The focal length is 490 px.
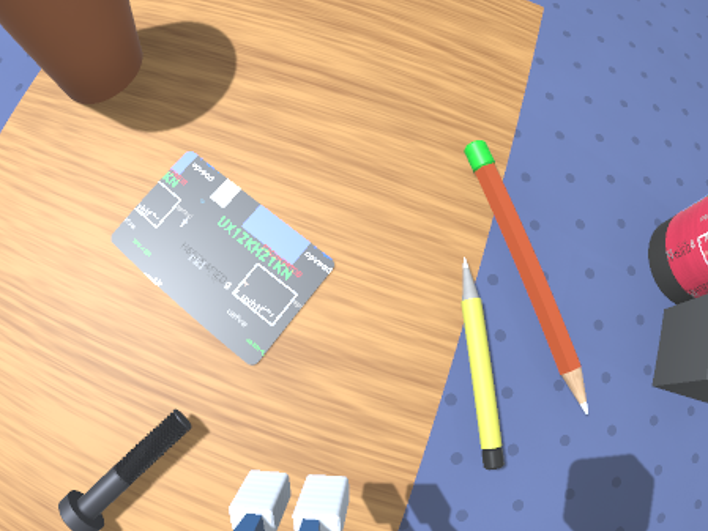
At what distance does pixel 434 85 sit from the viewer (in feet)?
0.749

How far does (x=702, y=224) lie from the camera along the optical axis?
6.66 inches

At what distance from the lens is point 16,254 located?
0.638 feet

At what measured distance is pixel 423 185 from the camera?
213 millimetres

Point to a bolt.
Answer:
(120, 476)

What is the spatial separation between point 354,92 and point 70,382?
0.597ft

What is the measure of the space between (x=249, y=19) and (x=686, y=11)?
11.87 inches

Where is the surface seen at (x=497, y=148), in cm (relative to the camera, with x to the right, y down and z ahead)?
(6.7, -5.5, 22.0)

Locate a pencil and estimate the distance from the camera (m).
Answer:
(529, 268), 0.194 m

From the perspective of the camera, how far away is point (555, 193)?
0.216 metres

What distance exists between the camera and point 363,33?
235 millimetres

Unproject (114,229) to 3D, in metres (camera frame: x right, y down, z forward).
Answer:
(-0.106, -0.016, 0.200)

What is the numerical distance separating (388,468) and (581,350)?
0.316 ft

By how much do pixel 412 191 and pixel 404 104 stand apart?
4.6 cm

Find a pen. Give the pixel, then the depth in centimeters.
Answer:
(481, 374), 18.3 centimeters

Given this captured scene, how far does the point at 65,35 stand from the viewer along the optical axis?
0.163m

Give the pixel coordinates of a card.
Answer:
[223, 256]

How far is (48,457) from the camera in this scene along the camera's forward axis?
6.75 inches
